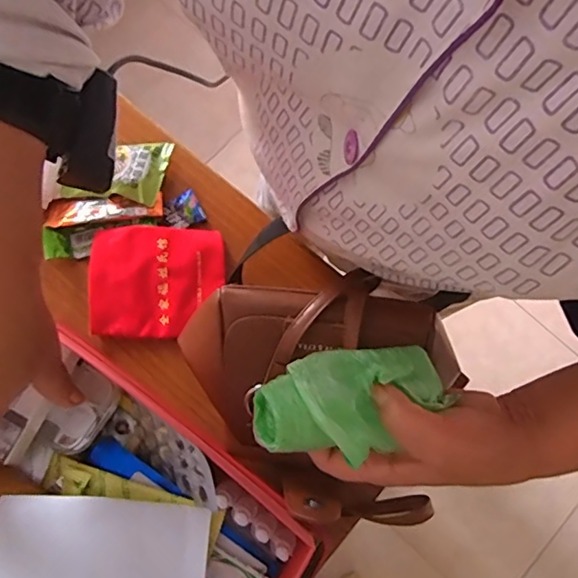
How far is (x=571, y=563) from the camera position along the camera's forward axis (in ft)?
3.735

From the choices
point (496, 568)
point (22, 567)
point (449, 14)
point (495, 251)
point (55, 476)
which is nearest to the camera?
point (449, 14)

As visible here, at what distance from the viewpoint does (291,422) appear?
0.292 m

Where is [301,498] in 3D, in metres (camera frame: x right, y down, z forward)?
(0.009, 0.157, 0.390)

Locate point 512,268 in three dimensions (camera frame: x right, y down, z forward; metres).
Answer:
(0.101, -0.009, 0.243)

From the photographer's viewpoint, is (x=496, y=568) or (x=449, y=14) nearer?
(x=449, y=14)

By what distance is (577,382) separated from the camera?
322 mm

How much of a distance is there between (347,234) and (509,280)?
0.106 m

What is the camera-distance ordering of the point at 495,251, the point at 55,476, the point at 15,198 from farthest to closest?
the point at 55,476 → the point at 15,198 → the point at 495,251

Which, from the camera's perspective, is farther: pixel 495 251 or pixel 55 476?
pixel 55 476

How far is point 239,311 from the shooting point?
1.300ft

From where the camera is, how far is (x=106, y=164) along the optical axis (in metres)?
0.341

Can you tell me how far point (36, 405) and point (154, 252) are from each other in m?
0.165

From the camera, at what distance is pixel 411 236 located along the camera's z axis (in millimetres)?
282

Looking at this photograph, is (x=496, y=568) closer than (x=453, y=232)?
No

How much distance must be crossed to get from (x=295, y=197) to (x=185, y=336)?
0.156m

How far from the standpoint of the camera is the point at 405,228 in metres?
0.282

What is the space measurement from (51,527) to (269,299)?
22.1 cm

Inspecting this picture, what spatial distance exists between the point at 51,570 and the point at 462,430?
281 millimetres

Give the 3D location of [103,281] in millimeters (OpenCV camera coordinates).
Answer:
(-163, -6, 472)

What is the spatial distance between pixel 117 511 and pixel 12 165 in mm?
243

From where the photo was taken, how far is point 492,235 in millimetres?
235

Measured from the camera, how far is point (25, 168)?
298 millimetres
